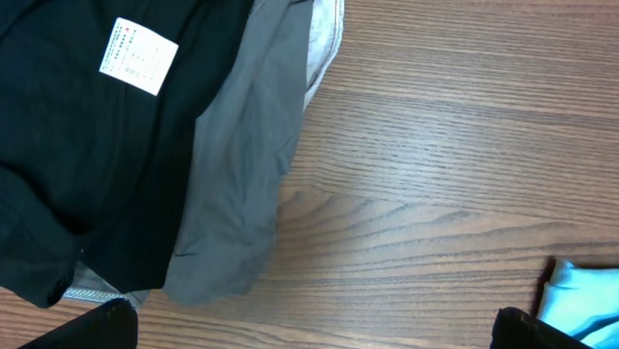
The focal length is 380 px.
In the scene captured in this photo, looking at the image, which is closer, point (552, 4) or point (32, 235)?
point (32, 235)

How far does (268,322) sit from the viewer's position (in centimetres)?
32.9

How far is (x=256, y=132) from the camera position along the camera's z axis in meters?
0.243

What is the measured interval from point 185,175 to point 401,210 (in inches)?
7.39

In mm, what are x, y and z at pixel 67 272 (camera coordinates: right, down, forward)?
(-126, 51, 195)

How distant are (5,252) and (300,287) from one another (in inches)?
8.22

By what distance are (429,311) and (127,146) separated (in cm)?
27.4

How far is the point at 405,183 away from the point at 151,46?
0.735 ft

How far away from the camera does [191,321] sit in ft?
1.091

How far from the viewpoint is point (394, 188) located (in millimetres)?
322

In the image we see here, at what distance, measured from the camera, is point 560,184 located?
31.7cm

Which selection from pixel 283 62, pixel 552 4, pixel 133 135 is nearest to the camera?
pixel 133 135

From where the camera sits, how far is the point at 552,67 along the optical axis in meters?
0.315

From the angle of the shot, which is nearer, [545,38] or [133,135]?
[133,135]

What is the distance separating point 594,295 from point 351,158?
9.01 inches

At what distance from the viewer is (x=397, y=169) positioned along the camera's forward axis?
1.056 feet

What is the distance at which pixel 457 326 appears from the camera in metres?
0.323

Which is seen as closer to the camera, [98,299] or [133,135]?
[133,135]

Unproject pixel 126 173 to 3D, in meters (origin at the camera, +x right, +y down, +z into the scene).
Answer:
(-0.091, 0.000, 0.188)

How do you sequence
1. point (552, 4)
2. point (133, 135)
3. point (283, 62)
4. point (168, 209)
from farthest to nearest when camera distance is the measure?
point (552, 4)
point (283, 62)
point (168, 209)
point (133, 135)

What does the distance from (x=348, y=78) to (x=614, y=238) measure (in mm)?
270

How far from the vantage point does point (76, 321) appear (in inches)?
3.05

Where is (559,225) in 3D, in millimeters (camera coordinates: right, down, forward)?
(217, 45, 317)
